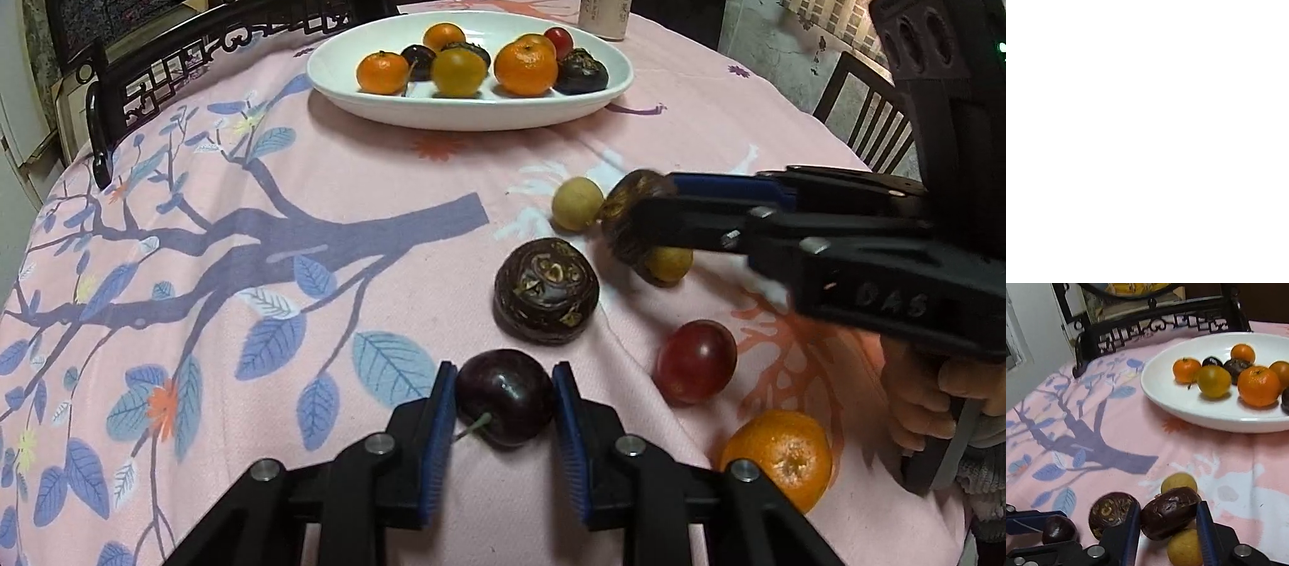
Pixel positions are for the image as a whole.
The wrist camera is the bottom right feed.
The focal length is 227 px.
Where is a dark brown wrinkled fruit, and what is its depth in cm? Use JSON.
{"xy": [1169, 512], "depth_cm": 12.1}
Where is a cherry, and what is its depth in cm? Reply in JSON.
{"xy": [1059, 530], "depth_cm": 14.6}
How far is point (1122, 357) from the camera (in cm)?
44.1
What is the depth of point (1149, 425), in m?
0.248
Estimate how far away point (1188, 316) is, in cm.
42.6
